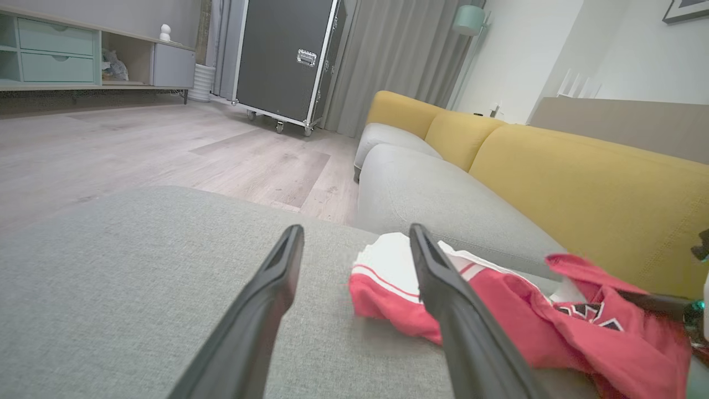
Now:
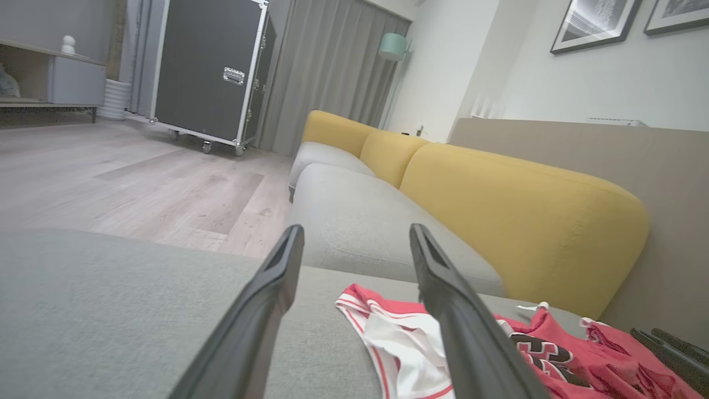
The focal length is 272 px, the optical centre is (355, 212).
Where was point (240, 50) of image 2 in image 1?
[313, 31]
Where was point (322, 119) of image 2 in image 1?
[388, 100]
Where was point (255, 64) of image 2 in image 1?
[327, 45]
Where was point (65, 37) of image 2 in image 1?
[163, 26]
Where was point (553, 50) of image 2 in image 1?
[666, 18]
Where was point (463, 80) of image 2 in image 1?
[551, 54]
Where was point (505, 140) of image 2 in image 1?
[599, 122]
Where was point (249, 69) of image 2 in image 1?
[321, 51]
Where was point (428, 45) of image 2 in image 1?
[510, 16]
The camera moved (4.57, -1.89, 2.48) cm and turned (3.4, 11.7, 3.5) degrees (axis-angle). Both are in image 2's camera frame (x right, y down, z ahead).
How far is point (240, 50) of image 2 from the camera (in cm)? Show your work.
Same point in image 1: (313, 31)
Lens distortion: small
With the camera's turn undone = (313, 31) rotated by (-3.4, -11.7, -3.5) degrees = (245, 49)
Shift in x = 245 - 240 = 5 px, too small to triangulate
Estimated depth: about 212.4 cm
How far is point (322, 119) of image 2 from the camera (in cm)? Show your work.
Same point in image 1: (388, 100)
Lens distortion: small
With the camera's turn undone = (388, 100) rotated by (-3.4, -11.7, -3.5) degrees = (326, 119)
Shift in x = 326 - 322 = 4 px, too small to triangulate
Estimated depth: about 269.0 cm
